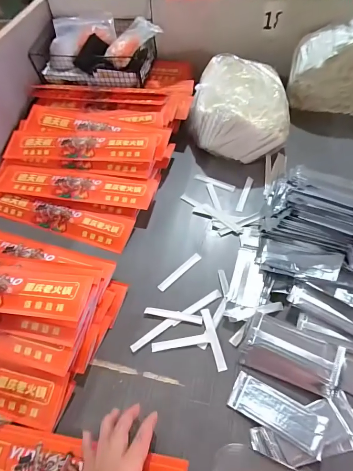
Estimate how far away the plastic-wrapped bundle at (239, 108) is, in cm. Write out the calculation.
Opposite edges: (239, 57), (240, 162)
Real size ≈ 23.4 cm
Apparent size = √((240 - 239)² + (162 - 57)²) = 105 px
Focal length ≈ 310 px
Distance from the camera = focal length · real size / apparent size = 310 · 23.4 / 105 = 69.1 cm
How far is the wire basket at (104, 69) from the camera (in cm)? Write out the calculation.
Opposite edges: (28, 53), (156, 53)
Real size ≈ 31.4 cm
Apparent size = 156 - 28 = 128 px
Distance from the camera = focal length · real size / apparent size = 310 · 31.4 / 128 = 76.0 cm
